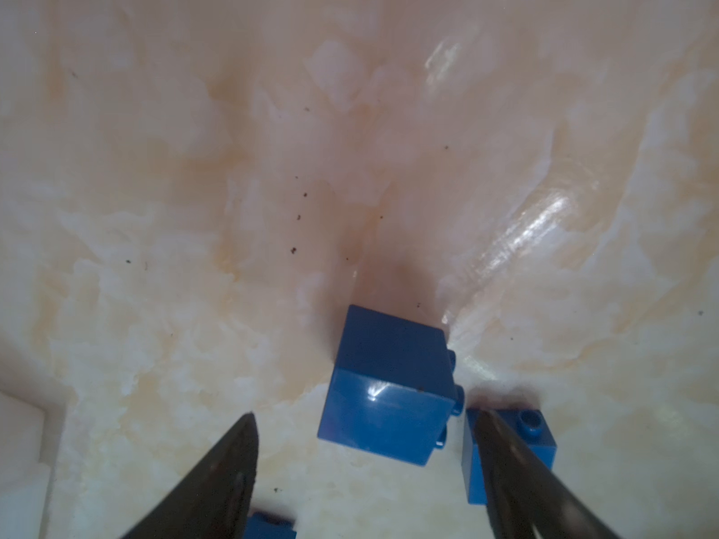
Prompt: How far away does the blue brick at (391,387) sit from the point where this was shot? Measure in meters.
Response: The estimated depth of the blue brick at (391,387) from the camera is 0.093 m.

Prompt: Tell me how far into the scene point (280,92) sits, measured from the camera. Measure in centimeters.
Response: The estimated depth of point (280,92) from the camera is 9.0 cm.

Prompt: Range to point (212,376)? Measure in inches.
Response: The distance between the lens and point (212,376) is 5.7 in.

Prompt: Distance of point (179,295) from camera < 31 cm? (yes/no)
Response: Yes.

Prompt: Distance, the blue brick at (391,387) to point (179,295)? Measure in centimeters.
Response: A string stretched from the blue brick at (391,387) to point (179,295) would measure 9.3 cm.

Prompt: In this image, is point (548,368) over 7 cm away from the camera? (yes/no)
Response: Yes.

